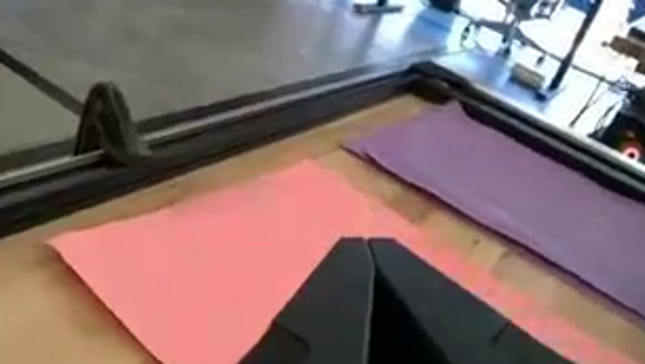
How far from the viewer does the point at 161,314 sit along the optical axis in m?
0.316

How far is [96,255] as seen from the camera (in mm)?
334

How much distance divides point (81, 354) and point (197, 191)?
0.156 meters

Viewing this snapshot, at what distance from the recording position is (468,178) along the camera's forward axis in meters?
0.593

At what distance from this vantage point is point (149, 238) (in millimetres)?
361

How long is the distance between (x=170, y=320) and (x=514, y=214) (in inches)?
13.16

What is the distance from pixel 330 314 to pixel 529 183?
58.9 centimetres

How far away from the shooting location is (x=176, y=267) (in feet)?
1.145

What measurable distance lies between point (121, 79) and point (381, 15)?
258.2cm

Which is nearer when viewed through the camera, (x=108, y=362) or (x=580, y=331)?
(x=108, y=362)

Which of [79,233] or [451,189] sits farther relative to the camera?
[451,189]

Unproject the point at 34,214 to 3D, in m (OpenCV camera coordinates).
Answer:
(-0.142, 0.016, 0.337)

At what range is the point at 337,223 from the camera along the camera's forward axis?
0.450m

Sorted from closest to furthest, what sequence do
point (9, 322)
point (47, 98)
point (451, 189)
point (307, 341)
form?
point (307, 341) → point (9, 322) → point (451, 189) → point (47, 98)

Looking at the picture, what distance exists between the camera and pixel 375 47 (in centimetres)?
396.1

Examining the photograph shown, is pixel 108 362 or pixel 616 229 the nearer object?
pixel 108 362

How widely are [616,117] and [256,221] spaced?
7.443 feet

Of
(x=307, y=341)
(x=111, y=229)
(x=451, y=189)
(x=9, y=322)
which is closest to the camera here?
(x=307, y=341)

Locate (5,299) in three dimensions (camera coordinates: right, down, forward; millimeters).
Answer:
(-135, 50, 291)

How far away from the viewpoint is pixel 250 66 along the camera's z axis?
3.010m

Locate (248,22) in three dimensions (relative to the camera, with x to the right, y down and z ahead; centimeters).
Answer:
(-38.8, -83.7, 355.7)

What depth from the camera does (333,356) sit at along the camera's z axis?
2.68 inches

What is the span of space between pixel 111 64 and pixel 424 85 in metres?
2.004
